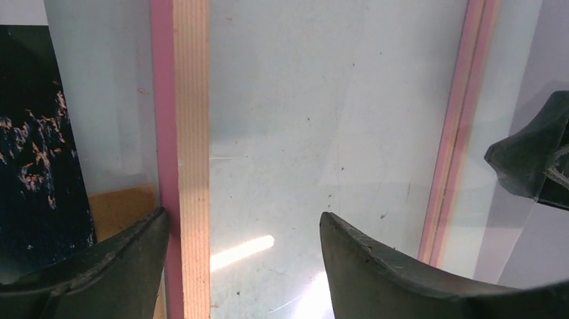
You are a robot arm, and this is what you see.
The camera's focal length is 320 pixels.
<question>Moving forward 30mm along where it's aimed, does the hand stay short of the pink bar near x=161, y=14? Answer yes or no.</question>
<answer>yes</answer>
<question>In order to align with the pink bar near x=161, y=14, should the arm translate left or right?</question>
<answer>left</answer>
